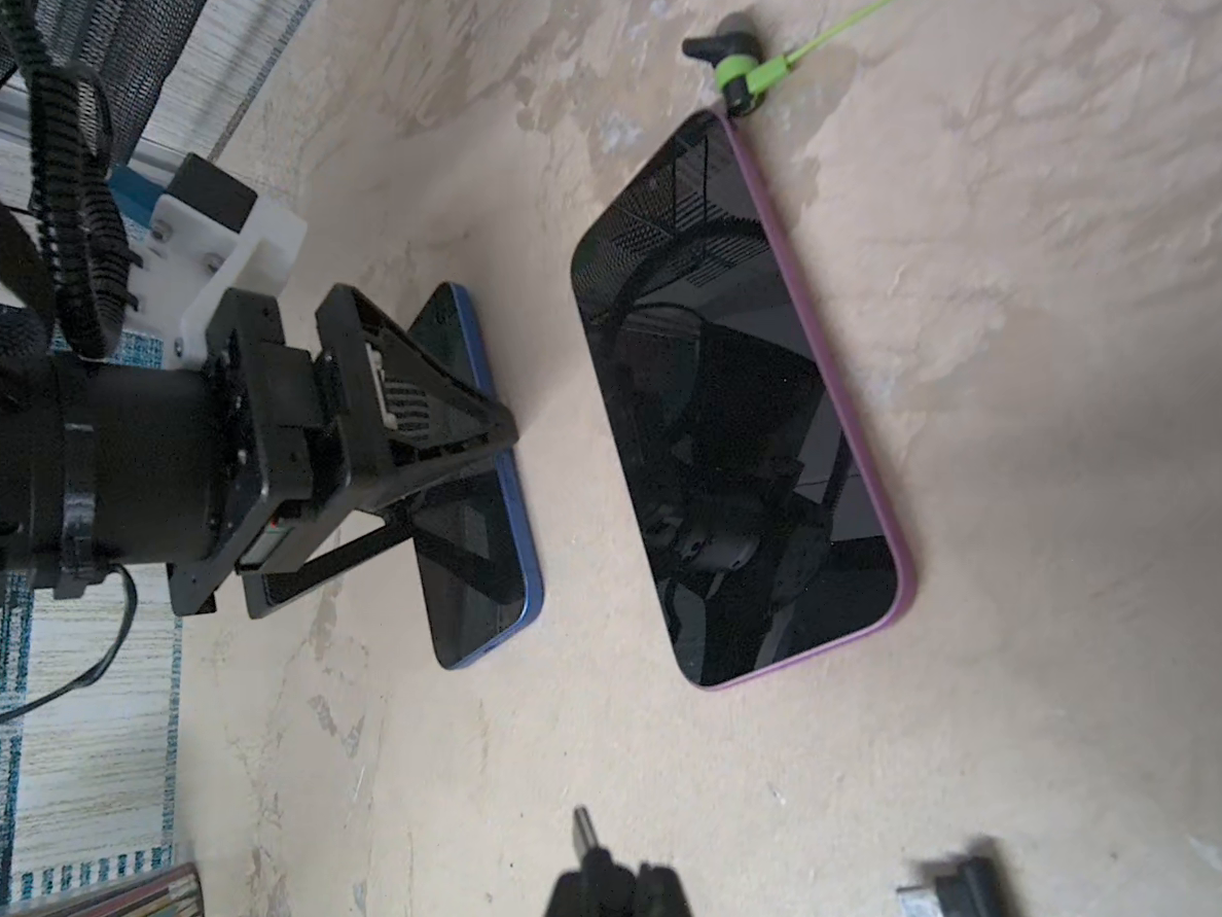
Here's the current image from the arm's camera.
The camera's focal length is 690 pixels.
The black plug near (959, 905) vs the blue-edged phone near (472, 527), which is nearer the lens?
the black plug
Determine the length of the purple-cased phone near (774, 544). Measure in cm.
approximately 15.0 centimetres
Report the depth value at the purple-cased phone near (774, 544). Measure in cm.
approximately 18.4 centimetres
